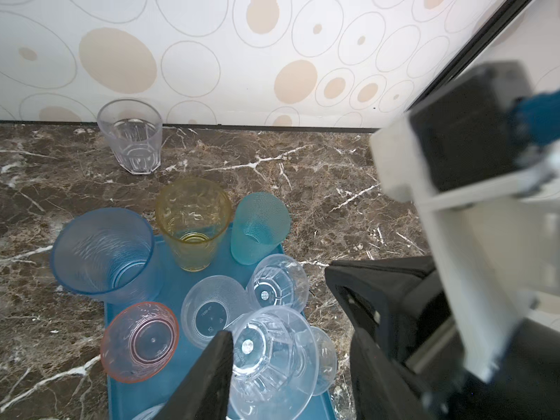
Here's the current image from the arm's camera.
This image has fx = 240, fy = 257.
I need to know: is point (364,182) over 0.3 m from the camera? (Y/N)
Y
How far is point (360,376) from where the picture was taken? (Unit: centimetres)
The camera is 8.0 cm from point (360,376).
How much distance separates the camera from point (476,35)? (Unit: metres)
It's 0.562 m away.
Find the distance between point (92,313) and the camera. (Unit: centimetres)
Roughly 32.8 cm.
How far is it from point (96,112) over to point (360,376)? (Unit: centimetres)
Around 57.7 cm.
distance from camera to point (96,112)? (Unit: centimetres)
Depth: 45.9 cm.
